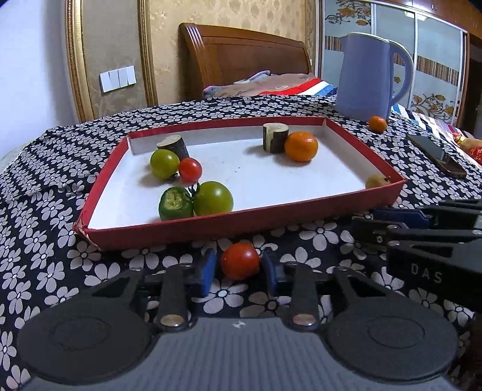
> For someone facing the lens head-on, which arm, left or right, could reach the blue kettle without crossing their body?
Left.
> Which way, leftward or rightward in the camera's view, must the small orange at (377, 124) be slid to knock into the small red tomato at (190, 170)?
Leftward.
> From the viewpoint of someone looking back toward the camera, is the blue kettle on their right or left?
Left.
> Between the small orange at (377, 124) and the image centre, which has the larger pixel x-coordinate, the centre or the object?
The object.
